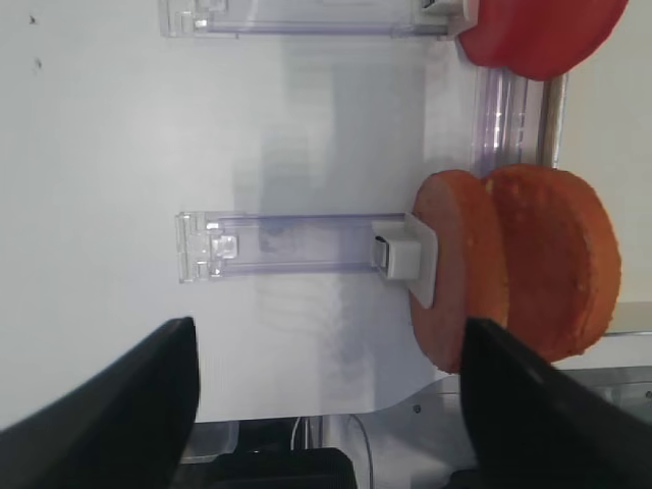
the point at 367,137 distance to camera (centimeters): 28
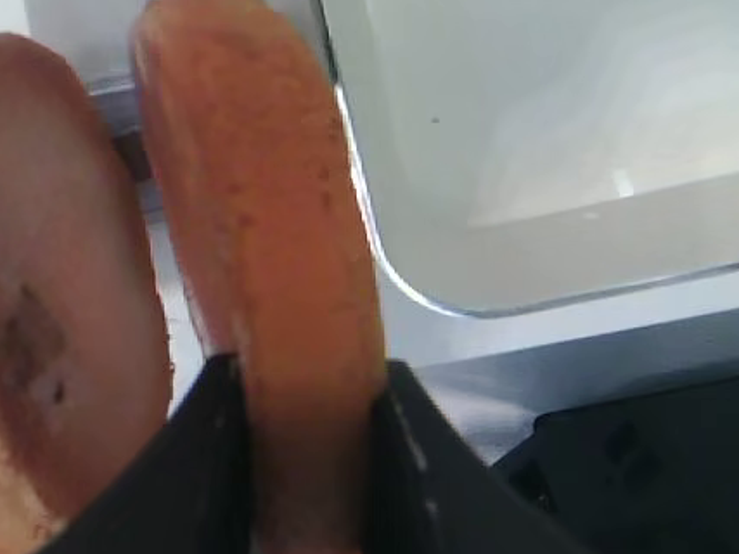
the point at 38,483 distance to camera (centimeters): 13
